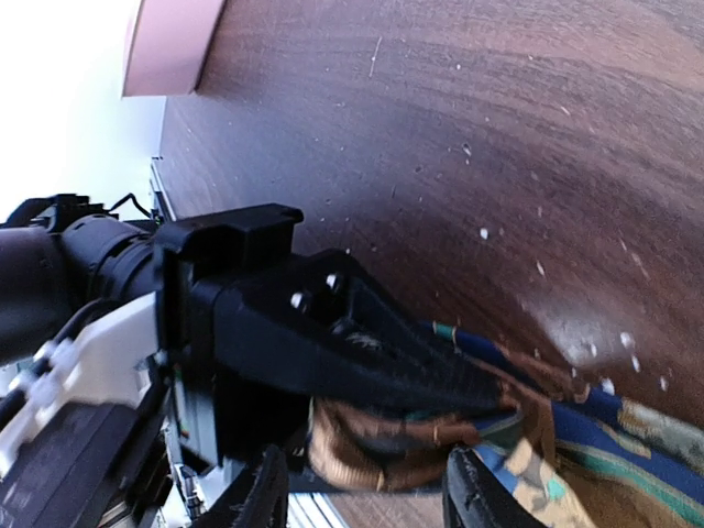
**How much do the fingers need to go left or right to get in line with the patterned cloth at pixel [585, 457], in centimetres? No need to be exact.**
Right: 7 cm

